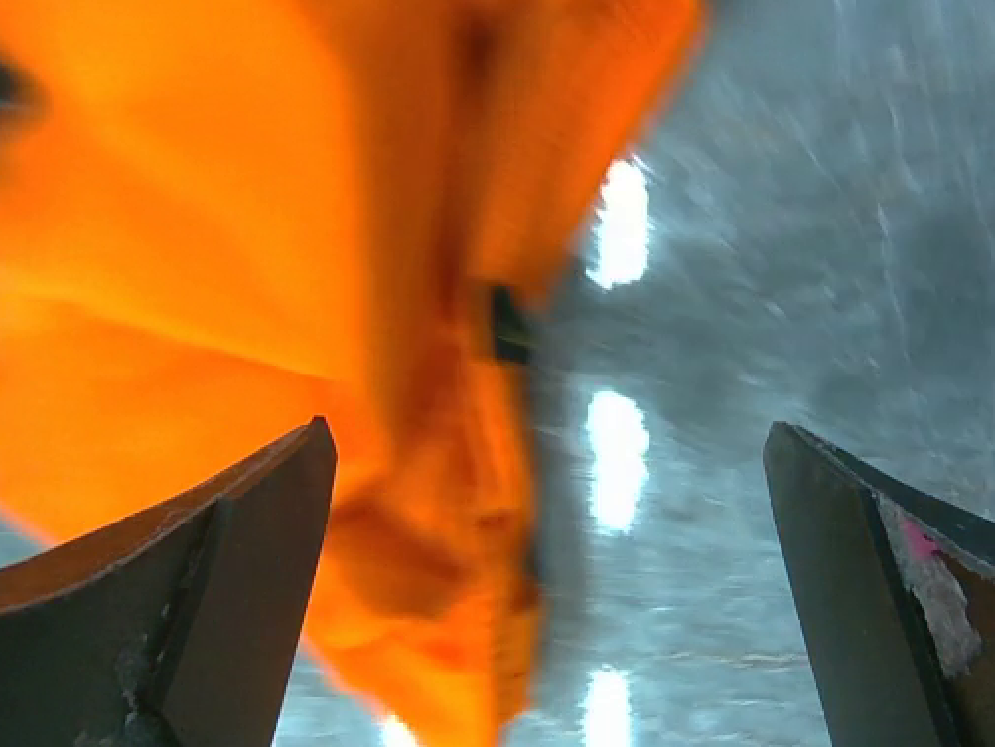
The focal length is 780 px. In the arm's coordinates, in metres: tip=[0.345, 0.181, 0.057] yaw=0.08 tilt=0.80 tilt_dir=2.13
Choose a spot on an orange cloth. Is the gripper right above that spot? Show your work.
Orange cloth: at (338, 94)
Where the gripper would land: (616, 399)
Gap right in the picture ≈ -0.045 m
Gap up in the picture ≈ 0.068 m
Picture right, in the arm's axes = (cos(yaw), sin(yaw)) = (cos(0.08), sin(0.08)) = (0.997, 0.080)
Picture up, in the arm's axes = (-sin(yaw), cos(yaw)) = (-0.080, 0.997)
Move = gap right × picture right + gap up × picture up = -0.045 × (0.997, 0.080) + 0.068 × (-0.080, 0.997) = (-0.050, 0.064) m
New position = tip + move = (0.345, 0.181) + (-0.050, 0.064) = (0.295, 0.245) m
Length of the move = √((-0.050)² + 0.064²) = 0.081 m
Lined up (within 0.02 m)? 0.081 ≥ 0.02, so no
